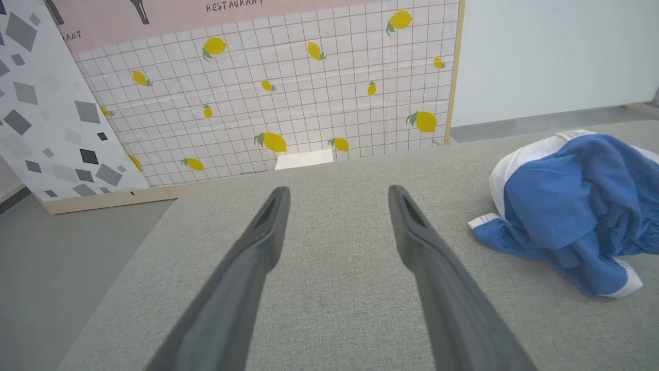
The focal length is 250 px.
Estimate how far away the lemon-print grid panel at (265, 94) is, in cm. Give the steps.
Real span: about 120.6 cm
Edge pixels: (107, 118), (453, 66)
Span in pixels = sqrt((453 - 107)^2 + (118 - 66)^2) = 350 px
Depth = focal length * real span / span in pixels = 250 * 120.6 / 350 = 86.1 cm
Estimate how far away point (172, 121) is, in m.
0.87
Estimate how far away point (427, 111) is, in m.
0.91
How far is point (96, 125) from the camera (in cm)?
85.9
